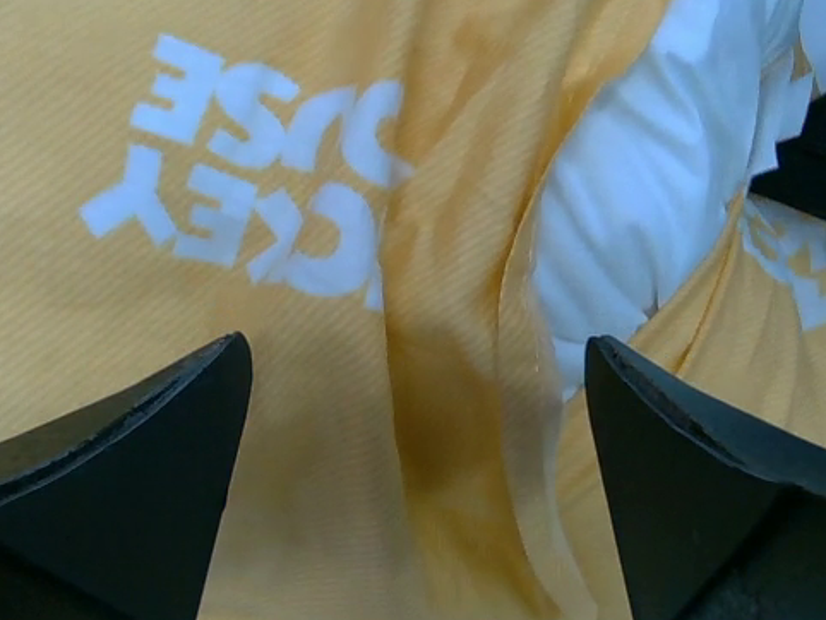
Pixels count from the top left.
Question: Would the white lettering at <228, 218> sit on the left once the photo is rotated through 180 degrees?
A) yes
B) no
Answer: B

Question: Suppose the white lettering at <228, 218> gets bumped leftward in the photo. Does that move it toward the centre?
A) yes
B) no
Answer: B

